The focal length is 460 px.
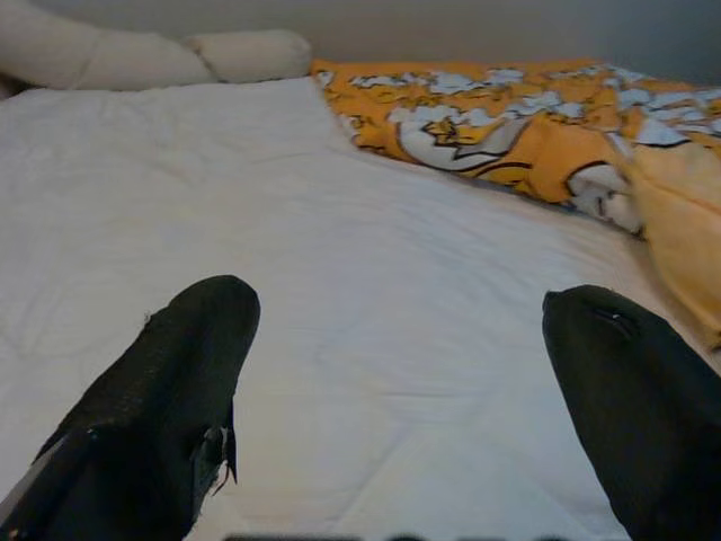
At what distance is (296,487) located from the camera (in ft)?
0.922

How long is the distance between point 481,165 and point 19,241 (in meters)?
0.551

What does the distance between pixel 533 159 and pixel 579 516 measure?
0.406 m

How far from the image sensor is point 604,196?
509mm

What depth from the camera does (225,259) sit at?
1.561 feet

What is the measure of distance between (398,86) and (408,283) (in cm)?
75.0

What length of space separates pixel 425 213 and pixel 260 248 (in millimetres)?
200

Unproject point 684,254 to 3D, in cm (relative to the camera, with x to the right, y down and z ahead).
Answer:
(26.5, -1.6, 38.2)

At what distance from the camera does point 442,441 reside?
1.000 feet

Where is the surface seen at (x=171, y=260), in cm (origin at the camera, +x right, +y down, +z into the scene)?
(-19.8, -1.2, 47.5)

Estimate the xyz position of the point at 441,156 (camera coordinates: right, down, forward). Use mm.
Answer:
(105, -161, 636)

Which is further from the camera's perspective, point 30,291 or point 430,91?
point 430,91

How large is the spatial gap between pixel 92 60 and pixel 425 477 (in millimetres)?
1179

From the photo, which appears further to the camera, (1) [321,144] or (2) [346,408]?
(1) [321,144]

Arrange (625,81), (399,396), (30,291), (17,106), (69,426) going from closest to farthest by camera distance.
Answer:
1. (69,426)
2. (399,396)
3. (30,291)
4. (17,106)
5. (625,81)

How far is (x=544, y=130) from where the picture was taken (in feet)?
1.821

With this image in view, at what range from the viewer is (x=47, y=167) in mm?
682

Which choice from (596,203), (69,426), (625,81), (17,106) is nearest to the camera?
(69,426)

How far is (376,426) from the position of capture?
0.313 metres

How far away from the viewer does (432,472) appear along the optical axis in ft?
0.949

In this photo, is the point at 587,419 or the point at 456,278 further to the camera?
the point at 456,278

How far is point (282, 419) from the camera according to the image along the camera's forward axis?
31.6cm

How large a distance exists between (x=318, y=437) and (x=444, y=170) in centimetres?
44.9
